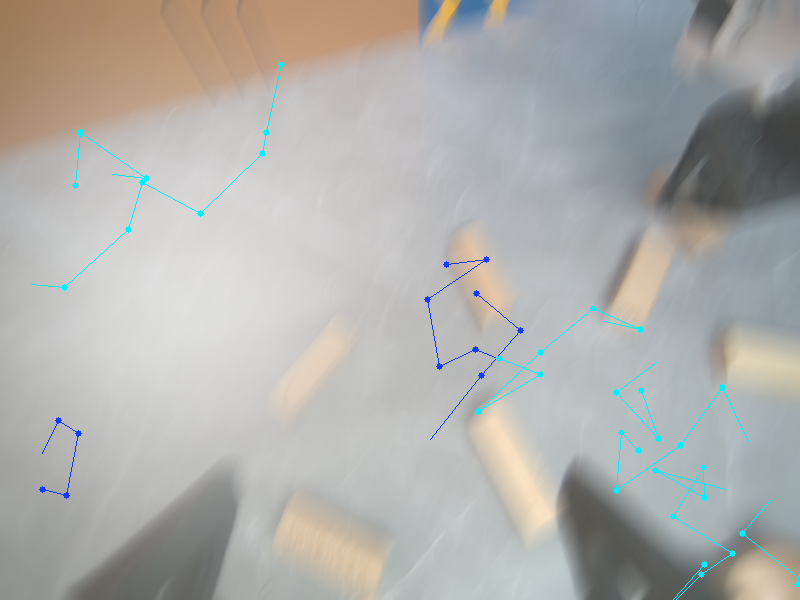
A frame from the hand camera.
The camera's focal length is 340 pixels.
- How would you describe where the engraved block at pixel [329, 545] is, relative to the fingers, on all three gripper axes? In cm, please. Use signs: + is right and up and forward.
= -4.4, -15.2, 6.9
